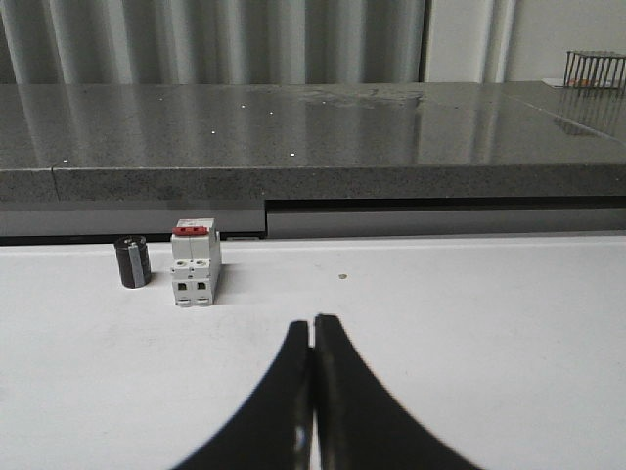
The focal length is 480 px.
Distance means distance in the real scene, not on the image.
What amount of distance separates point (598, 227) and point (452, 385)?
1.188 feet

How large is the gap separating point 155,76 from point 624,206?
91.5 cm

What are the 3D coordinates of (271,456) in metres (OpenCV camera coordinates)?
(-0.005, 0.030, 0.063)

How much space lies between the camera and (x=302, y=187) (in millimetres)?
552

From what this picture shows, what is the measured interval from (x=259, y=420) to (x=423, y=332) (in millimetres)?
374

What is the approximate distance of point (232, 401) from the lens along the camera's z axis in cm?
35.4

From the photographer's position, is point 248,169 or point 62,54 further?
point 62,54

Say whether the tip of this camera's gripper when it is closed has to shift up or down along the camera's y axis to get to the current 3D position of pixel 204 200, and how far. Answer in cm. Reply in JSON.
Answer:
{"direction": "up", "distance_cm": 5.9}

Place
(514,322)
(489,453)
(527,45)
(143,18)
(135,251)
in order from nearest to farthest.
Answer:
(489,453) < (514,322) < (135,251) < (143,18) < (527,45)

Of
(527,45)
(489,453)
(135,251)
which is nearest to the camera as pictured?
(489,453)

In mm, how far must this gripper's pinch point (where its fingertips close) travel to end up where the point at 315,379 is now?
29

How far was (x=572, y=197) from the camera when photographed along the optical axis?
59.3 centimetres

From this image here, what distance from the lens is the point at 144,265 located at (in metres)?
0.49

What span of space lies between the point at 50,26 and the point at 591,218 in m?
1.06

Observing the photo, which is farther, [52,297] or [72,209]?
[72,209]

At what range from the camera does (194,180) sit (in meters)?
0.55

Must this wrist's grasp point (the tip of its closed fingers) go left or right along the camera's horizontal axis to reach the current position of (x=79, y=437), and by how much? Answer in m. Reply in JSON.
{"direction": "left", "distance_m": 0.157}

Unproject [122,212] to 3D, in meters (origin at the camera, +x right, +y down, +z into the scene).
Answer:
(-0.220, -0.013, 0.569)

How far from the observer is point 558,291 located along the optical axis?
48.3cm

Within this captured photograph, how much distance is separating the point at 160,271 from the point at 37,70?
77.7cm

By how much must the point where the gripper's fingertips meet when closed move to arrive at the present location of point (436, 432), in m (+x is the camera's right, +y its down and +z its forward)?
(0.082, 0.108, 0.211)

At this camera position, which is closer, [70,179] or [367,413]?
[367,413]

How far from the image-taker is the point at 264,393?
81mm

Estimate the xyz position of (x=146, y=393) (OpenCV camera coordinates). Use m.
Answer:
(-0.122, 0.126, 0.362)

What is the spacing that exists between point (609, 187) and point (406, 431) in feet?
1.97

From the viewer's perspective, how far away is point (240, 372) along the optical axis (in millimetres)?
381

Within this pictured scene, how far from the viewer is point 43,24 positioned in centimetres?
101.8
